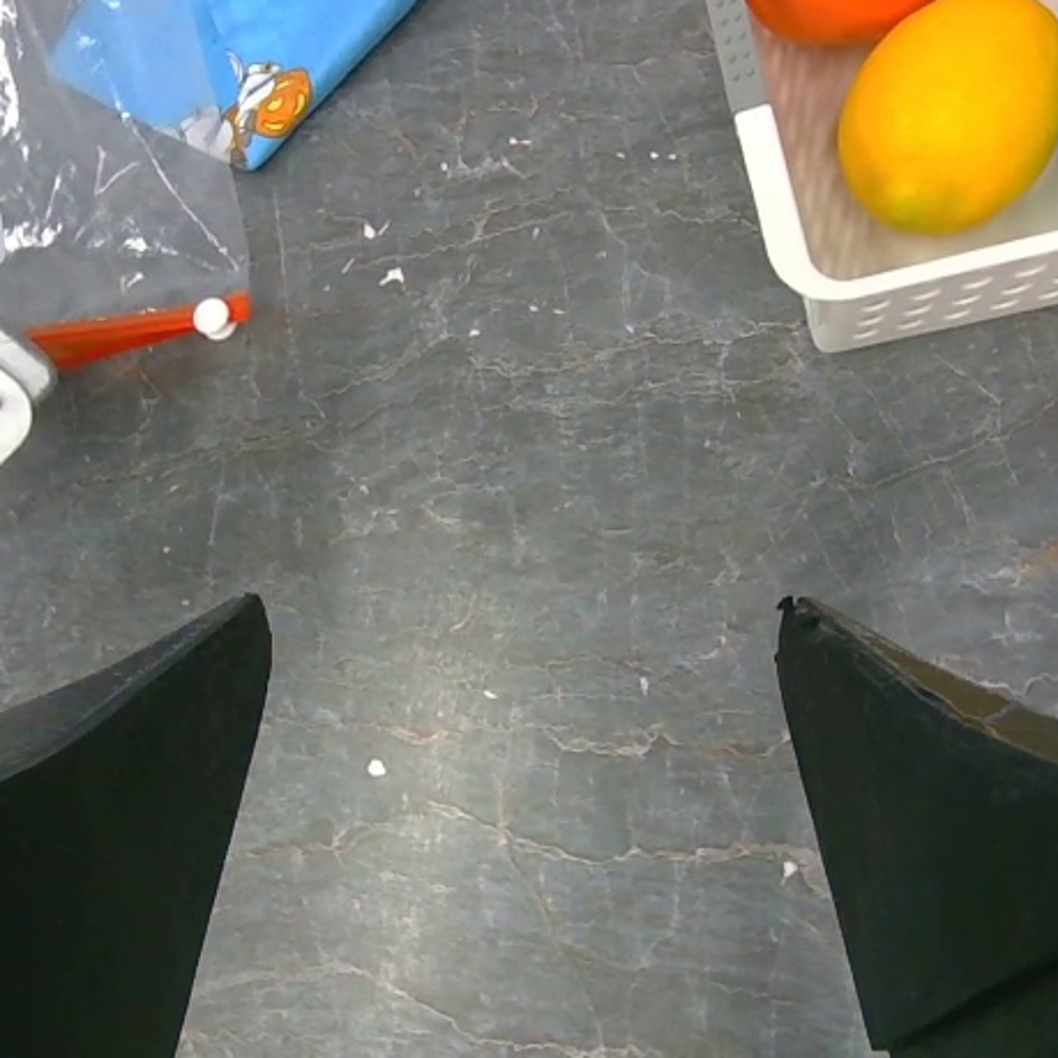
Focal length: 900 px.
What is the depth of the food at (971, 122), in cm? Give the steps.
True span ≈ 6.5 cm
Opposite edges: (886, 37), (1033, 184)
Apparent span = sqrt((1033 - 886)^2 + (184 - 37)^2) = 208 px
Distance = focal length * true span / apparent span = 900 * 6.5 / 208 = 28.1 cm
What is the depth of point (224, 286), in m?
0.40
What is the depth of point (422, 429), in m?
0.37
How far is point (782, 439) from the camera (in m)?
0.33
